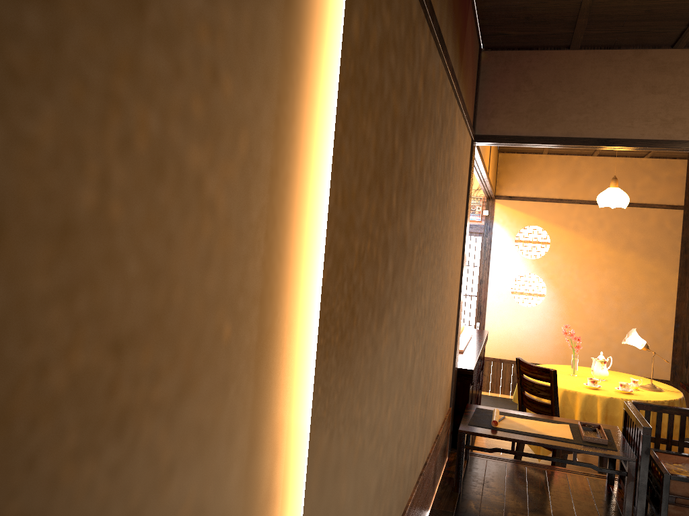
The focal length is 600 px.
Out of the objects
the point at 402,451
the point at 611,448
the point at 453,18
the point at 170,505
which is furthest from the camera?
the point at 611,448

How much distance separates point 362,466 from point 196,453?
31.3 inches

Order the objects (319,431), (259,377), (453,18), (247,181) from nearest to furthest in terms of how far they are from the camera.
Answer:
(247,181) < (259,377) < (319,431) < (453,18)

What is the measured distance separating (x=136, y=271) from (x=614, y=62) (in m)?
3.69

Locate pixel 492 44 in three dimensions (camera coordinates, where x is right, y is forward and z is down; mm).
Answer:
(927, 3742, -1232)

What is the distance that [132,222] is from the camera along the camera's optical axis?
605 mm

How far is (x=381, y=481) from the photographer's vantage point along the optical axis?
175 centimetres

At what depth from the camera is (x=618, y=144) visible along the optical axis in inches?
141

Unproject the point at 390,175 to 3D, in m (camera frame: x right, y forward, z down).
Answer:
(0.12, 1.53, -0.17)

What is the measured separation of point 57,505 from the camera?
0.53m

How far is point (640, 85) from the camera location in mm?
3568

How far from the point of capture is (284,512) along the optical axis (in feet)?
3.78

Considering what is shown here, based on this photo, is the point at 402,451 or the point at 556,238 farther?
the point at 556,238

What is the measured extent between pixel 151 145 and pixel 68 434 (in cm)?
29

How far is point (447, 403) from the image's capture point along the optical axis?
360 cm

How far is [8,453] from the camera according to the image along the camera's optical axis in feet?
1.54

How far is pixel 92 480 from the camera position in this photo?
1.89ft

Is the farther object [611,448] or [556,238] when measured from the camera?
[556,238]

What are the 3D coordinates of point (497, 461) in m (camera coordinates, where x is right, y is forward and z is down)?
(0.96, 3.74, 1.38)

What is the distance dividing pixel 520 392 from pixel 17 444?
4522mm

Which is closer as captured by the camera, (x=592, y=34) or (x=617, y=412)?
(x=592, y=34)

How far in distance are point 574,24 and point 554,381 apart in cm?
238

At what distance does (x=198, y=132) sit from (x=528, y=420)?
3264mm
